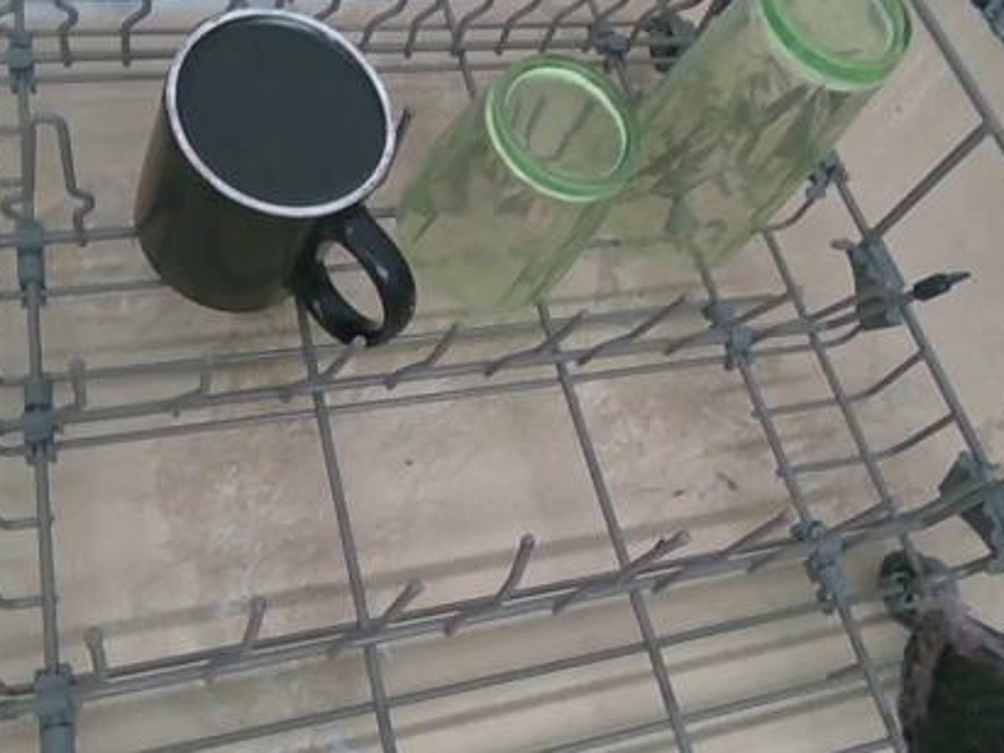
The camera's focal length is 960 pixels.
1. A bar sliding in from the right side of the image would reach which one last, the black mug or the green tumbler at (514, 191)?
the black mug
2. With image x growing to the right, if the target is the black mug and the gripper is at the green tumbler, is the error (target x minus gripper x) negative or positive?
negative
3. Is the part of the dish rack at (13, 196) lost if only the right half of the frame is kept?
yes
